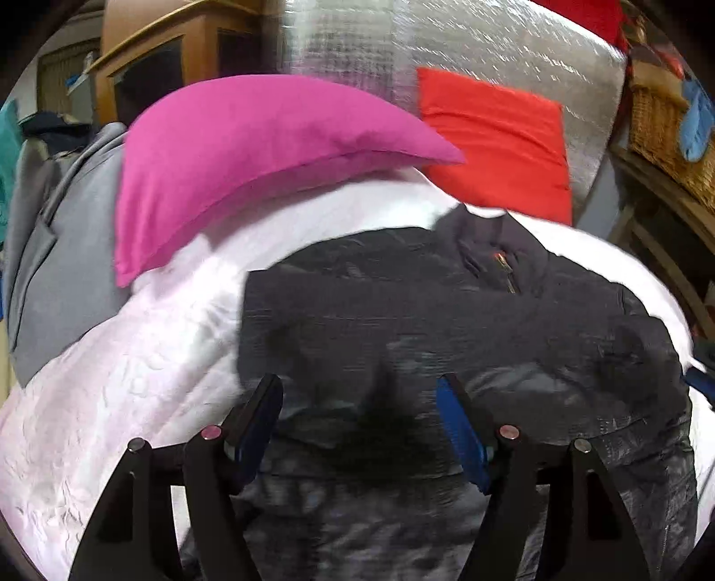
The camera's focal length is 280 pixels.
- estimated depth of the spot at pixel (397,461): 15.4 cm.
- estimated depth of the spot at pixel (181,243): 22.3 cm.
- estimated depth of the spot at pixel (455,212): 35.4 cm.
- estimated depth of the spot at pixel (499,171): 48.1 cm.
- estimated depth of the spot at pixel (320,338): 21.1 cm.
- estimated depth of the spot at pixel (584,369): 18.3 cm.
